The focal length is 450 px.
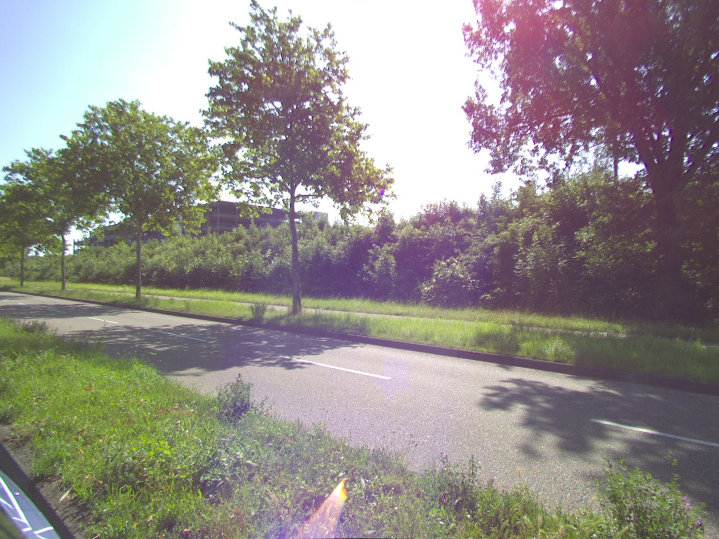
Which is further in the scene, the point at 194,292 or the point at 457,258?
the point at 194,292

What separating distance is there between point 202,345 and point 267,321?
4361 mm

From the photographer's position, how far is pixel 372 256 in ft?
105

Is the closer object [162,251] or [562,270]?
[562,270]

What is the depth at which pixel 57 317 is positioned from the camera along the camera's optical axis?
1764 centimetres

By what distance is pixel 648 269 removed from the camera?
17144mm

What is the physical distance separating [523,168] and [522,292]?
20.8 feet

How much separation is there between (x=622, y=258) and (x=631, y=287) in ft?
10.0

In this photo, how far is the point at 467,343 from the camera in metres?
10.1

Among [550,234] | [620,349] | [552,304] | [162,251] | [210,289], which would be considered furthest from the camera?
[162,251]

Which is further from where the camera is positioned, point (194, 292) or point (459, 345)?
point (194, 292)

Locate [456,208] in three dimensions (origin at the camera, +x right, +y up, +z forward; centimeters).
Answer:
(705, 435, 3260)

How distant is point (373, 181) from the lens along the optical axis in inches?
622

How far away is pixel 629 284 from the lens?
20.3 m

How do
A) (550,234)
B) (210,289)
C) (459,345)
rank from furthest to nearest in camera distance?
(210,289), (550,234), (459,345)

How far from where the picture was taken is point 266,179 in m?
18.6

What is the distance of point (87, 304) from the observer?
26463 millimetres

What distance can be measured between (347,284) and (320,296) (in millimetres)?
2009

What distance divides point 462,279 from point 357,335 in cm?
1275

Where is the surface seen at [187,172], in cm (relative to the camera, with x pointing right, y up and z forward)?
(-1018, 557, 2650)

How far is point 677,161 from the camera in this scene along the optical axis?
689 inches

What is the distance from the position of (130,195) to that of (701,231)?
2965 centimetres

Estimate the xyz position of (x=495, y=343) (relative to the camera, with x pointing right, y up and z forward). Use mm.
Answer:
(2987, -1575, 9820)
